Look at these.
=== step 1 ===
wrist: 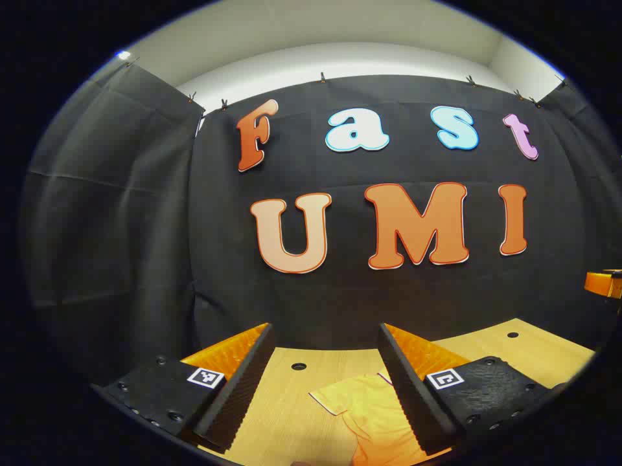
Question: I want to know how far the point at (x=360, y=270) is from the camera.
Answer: 684 mm

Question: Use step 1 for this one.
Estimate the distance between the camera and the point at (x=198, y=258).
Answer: 796 mm

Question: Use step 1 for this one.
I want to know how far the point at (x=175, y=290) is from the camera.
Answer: 665 mm

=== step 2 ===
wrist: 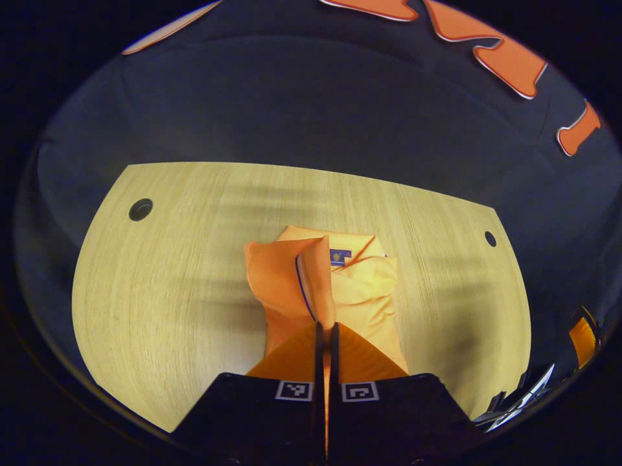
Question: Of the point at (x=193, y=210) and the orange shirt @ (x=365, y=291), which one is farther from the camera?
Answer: The point at (x=193, y=210)

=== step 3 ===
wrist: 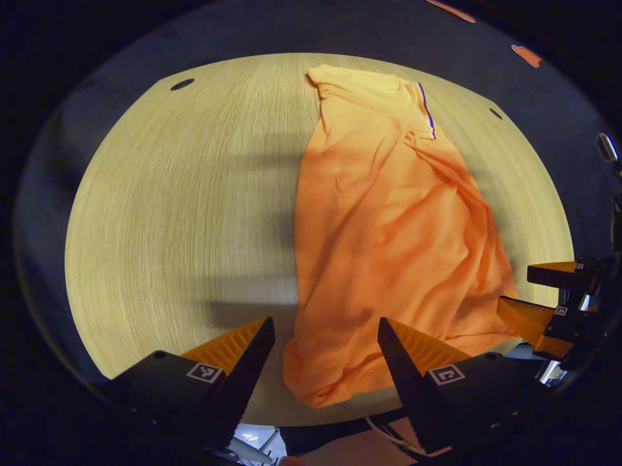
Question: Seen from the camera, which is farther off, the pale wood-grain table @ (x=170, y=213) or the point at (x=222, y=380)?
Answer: The pale wood-grain table @ (x=170, y=213)

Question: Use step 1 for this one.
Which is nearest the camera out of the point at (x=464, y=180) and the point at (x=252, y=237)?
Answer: The point at (x=464, y=180)

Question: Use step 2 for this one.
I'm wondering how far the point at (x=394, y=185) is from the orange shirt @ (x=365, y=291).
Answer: 292 mm

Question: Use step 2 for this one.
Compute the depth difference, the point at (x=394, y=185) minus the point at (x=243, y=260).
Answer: 143 mm

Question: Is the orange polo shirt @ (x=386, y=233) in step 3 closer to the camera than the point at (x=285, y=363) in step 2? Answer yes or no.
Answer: No

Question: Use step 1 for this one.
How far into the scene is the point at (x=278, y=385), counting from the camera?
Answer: 474 mm

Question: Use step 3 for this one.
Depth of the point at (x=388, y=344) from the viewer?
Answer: 111 mm

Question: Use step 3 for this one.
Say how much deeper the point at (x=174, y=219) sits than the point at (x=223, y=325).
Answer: 23 mm

